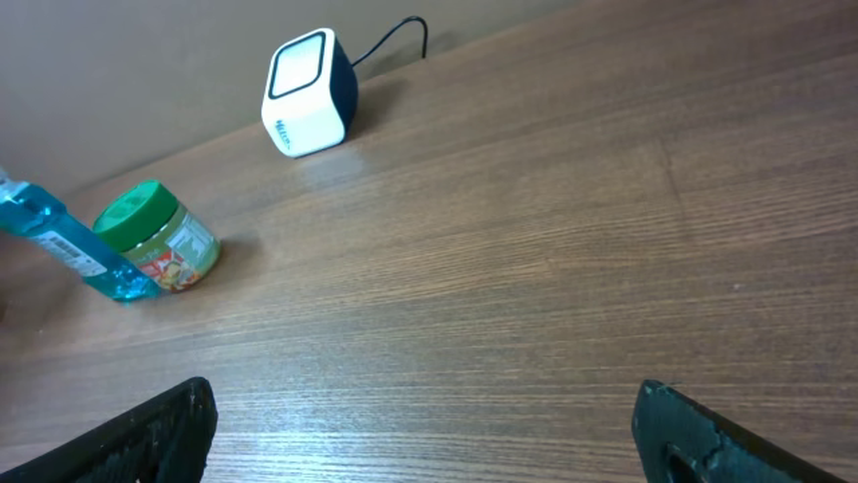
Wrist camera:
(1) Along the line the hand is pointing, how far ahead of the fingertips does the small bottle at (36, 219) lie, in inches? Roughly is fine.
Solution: 10 inches more.
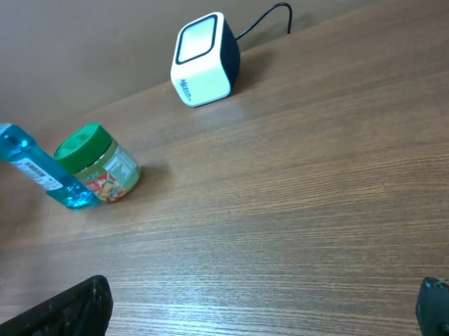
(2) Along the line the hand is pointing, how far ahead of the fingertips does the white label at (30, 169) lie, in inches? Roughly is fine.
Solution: 11 inches more.
